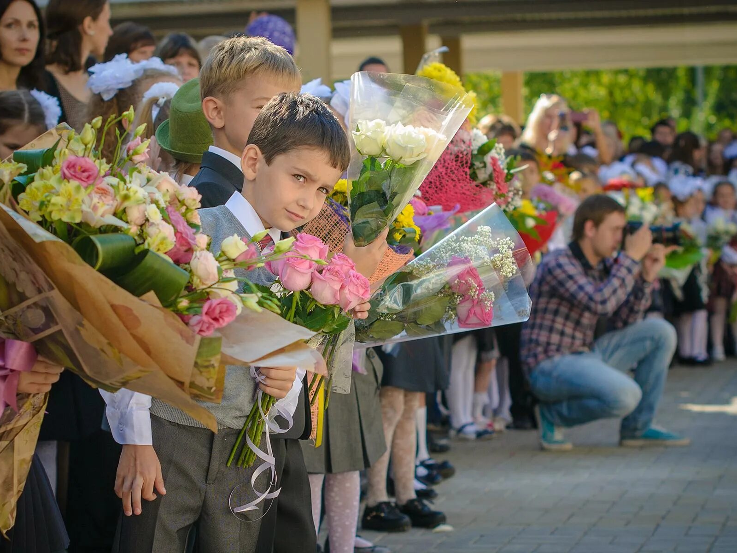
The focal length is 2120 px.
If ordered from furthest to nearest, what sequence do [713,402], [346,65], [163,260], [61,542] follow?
[346,65] > [713,402] > [61,542] > [163,260]

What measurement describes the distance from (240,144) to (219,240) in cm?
98

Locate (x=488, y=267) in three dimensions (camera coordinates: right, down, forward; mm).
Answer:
(354, -26, 6228)

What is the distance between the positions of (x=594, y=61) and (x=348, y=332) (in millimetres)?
32863

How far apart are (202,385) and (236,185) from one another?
2241mm

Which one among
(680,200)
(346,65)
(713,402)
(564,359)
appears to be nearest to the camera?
(564,359)

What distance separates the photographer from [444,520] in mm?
10802

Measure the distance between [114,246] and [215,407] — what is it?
1514mm

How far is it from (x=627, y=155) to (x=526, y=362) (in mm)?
12304

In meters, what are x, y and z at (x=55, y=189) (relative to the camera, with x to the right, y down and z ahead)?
(-0.65, -0.18, 4.40)

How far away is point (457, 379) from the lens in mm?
15410

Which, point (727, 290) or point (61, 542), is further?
point (727, 290)

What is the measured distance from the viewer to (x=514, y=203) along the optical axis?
11.1 m

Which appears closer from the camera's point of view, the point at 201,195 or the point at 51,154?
the point at 51,154

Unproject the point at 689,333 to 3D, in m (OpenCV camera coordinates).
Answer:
(3.60, 0.64, 23.74)

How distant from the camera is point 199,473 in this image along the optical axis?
5.75 m

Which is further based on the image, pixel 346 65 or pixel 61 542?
pixel 346 65

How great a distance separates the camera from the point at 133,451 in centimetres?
567

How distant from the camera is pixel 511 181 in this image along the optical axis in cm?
1053

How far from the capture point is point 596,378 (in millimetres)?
14069

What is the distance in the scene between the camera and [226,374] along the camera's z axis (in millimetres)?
5737

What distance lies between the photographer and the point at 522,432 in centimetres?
1646

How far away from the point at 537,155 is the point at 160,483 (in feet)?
39.4
